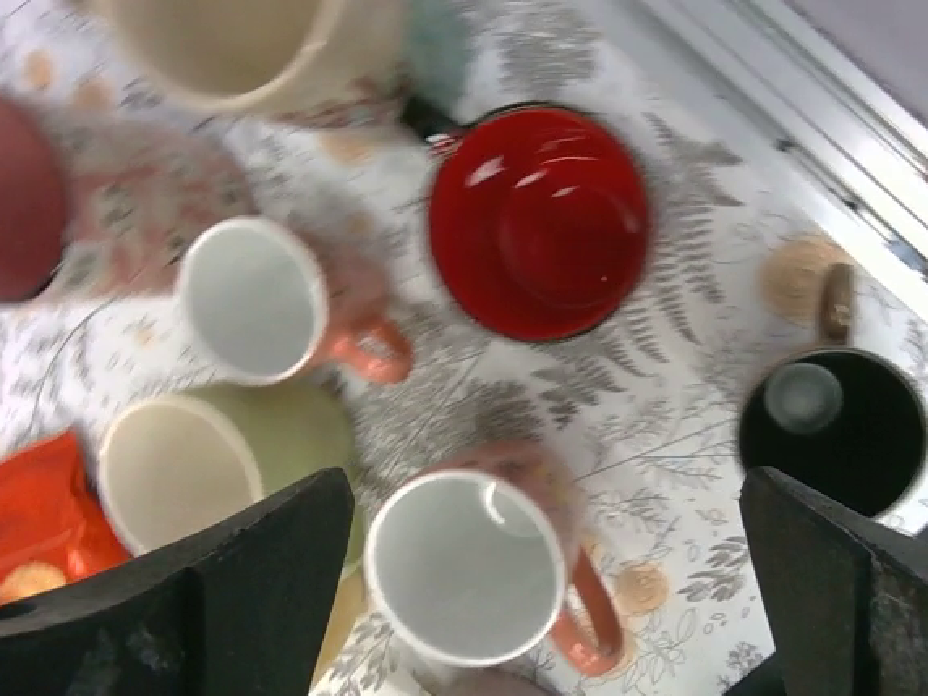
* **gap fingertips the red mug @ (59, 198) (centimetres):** 24.1
